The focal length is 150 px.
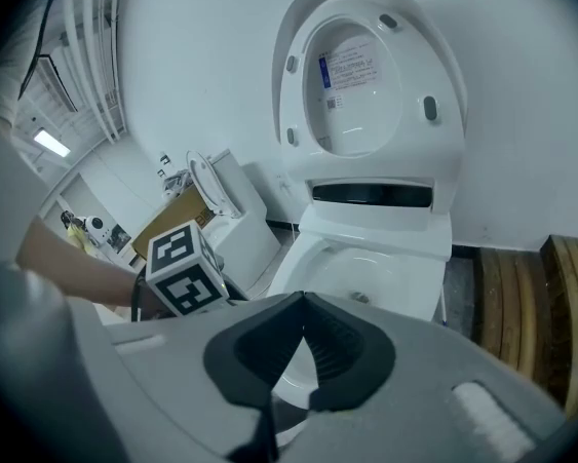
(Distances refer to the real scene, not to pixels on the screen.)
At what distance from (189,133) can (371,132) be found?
1219mm

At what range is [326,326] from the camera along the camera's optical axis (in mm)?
80

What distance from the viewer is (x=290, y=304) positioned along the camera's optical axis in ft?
0.300

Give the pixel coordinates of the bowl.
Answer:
[385, 258]

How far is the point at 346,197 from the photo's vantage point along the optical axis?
1.159ft

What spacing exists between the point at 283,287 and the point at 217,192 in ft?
1.941

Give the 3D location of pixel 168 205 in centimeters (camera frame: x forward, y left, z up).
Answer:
(84.6, 75.2, 14.6)

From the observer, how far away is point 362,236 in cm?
35.3

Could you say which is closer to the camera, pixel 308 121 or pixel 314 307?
pixel 314 307

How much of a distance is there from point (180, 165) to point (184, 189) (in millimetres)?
837

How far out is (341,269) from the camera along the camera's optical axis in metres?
0.502

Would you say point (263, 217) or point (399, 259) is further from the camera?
point (263, 217)

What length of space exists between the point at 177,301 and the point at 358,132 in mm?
438

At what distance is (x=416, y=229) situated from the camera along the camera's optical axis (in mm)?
273

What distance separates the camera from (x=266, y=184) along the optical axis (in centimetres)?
87.6

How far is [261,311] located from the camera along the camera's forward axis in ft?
0.269

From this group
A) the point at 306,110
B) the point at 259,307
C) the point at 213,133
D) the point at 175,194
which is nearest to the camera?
the point at 259,307

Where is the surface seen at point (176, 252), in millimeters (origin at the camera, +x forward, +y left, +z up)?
(141, 114, -22)
